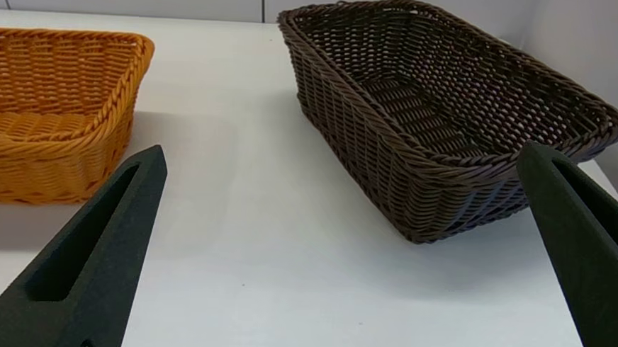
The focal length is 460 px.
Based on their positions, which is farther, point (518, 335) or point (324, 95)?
point (324, 95)

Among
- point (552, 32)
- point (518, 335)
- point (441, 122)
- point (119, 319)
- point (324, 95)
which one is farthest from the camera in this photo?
point (552, 32)

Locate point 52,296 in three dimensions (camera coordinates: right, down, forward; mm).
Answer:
(-47, 22, 81)

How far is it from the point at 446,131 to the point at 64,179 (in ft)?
1.217

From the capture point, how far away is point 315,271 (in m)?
0.342

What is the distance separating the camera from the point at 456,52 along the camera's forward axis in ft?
1.673

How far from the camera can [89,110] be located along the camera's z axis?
479 millimetres

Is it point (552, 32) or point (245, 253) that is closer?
point (245, 253)

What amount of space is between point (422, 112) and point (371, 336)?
296 millimetres

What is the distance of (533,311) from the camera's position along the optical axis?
0.322 meters

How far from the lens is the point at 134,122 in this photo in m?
0.491

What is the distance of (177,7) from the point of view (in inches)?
28.30

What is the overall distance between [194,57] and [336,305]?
17.07 inches

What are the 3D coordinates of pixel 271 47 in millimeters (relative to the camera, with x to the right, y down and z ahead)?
(-55, -183, 661)

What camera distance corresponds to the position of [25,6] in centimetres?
72.3

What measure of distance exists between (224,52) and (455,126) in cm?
33.3

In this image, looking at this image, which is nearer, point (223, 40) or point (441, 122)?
point (441, 122)

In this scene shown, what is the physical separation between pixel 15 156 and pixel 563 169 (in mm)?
337

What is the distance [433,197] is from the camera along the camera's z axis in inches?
12.54

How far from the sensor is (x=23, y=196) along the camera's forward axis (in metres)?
0.368

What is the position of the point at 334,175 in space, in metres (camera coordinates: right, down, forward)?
(0.024, 0.002, 0.436)

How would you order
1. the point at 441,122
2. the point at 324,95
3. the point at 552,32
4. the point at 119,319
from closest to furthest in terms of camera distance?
the point at 119,319 < the point at 324,95 < the point at 441,122 < the point at 552,32

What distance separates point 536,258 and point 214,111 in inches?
13.92
